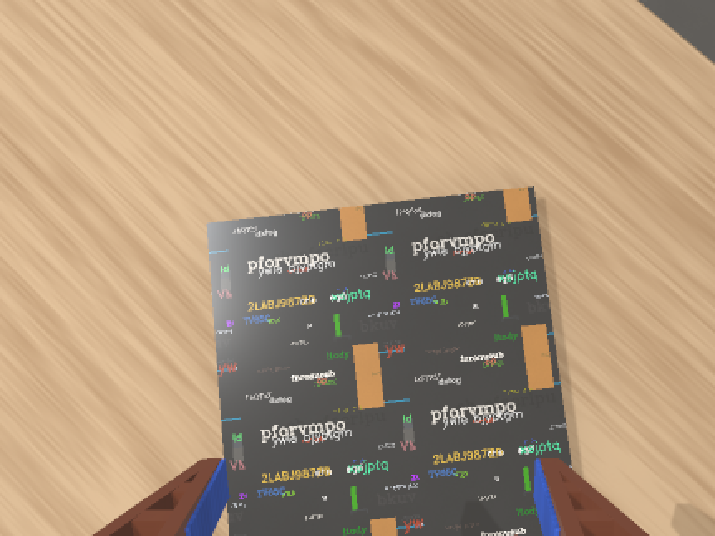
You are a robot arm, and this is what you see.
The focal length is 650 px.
Measured point to point, the book at column 392, row 390 and pixel column 113, row 108 are 17 centimeters apart.
The depth of pixel column 359, row 480 is 25 centimeters.
The nearer to the camera, of the book at column 392, row 390 and pixel column 113, row 108, is the book at column 392, row 390.
The distance between the lens and pixel column 238, row 292 is 26 centimeters.
